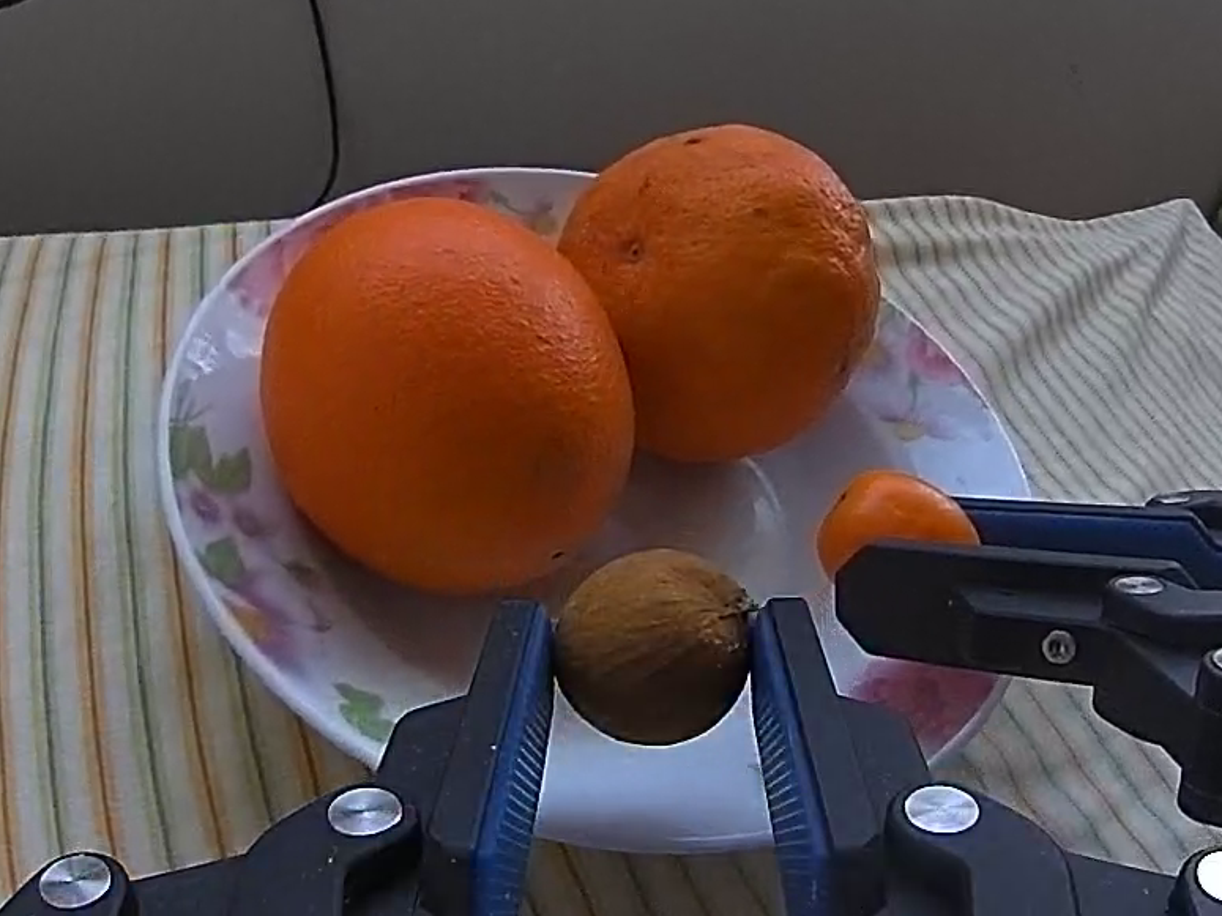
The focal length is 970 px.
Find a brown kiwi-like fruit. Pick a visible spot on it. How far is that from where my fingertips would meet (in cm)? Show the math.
Where the fingertips would meet: at (651, 628), depth: about 13.1 cm
Brown kiwi-like fruit: at (650, 628), depth: about 11.4 cm
Ahead = object depth - fingertip depth = 11.4 - 13.1 = -1.7 cm
Right of the fingertips: about 0.0 cm
Down from the fingertips: about -0.4 cm
Distance = sqrt(ahead^2 + right^2 + down^2) = sqrt((-1.7)^2 + 0.0^2 + (-0.4)^2) = 1.7 cm
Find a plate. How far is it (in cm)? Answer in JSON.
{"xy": [352, 650], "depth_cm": 14.7}
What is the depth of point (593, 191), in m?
0.211
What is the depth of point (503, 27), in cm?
45.5
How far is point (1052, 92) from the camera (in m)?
0.614
